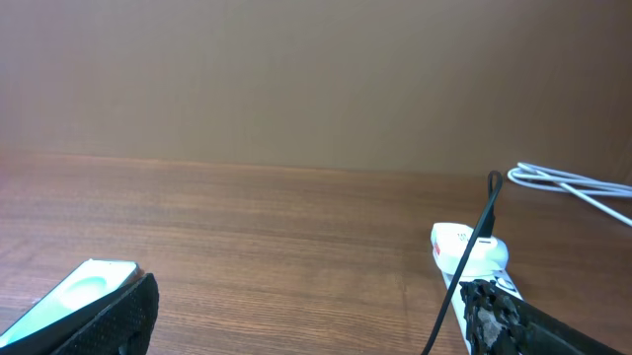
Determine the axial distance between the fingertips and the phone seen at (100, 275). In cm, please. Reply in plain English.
To be level with the phone seen at (100, 275), the gripper must still advance 19.9 centimeters.

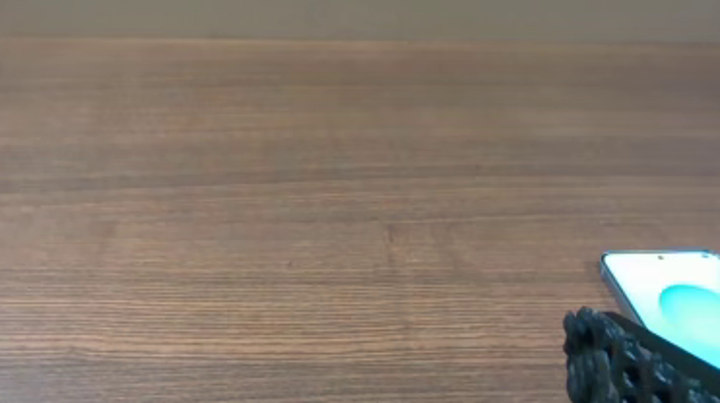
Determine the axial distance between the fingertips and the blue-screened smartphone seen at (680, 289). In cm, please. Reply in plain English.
To be level with the blue-screened smartphone seen at (680, 289), the gripper must still advance 18.8 centimeters.

